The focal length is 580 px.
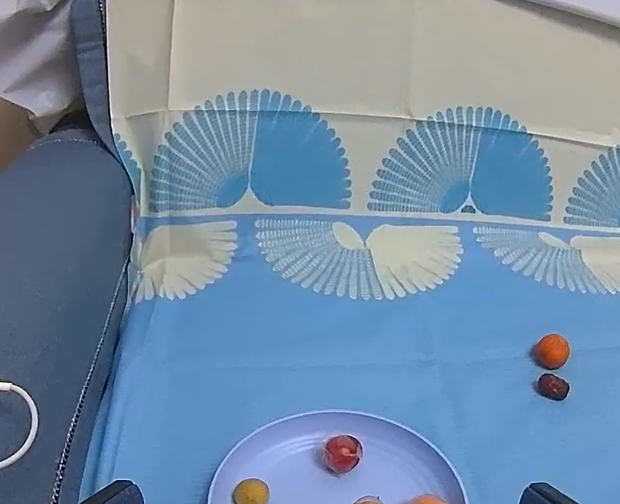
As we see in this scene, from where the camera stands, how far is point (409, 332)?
2.047 feet

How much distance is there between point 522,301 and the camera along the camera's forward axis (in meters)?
0.669

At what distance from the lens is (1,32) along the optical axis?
0.642 metres

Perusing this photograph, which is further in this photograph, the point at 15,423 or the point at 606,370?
the point at 606,370

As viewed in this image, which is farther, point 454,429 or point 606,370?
point 606,370

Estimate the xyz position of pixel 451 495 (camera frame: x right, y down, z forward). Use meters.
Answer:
(0.111, 0.188, 0.413)

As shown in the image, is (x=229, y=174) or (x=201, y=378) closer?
(x=201, y=378)

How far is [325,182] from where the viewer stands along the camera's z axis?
77.0cm

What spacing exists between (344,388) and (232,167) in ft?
1.109

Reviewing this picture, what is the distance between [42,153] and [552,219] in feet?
2.367

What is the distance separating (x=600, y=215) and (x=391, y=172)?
1.119 ft

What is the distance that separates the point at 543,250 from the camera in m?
0.765

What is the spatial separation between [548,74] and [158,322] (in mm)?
615

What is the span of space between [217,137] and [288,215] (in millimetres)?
142

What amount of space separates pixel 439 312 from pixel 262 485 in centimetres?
32.1

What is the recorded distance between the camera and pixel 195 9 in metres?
0.692

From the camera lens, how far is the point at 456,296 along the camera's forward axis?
0.675m

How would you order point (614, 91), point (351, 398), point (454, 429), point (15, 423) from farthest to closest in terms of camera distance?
1. point (614, 91)
2. point (351, 398)
3. point (454, 429)
4. point (15, 423)

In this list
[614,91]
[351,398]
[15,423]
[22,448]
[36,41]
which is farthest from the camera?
[614,91]

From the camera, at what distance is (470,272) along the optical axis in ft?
2.363

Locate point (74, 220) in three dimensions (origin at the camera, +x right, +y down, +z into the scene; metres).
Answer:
(-0.249, -0.040, 0.578)

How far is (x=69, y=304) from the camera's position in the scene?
0.489 m

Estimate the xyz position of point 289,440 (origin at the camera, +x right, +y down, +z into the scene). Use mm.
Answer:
(-18, 158, 470)
